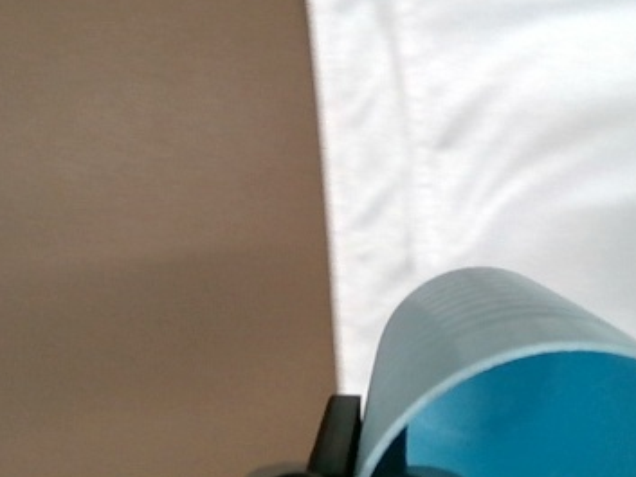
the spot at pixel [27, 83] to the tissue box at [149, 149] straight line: not found
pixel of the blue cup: [559, 447]
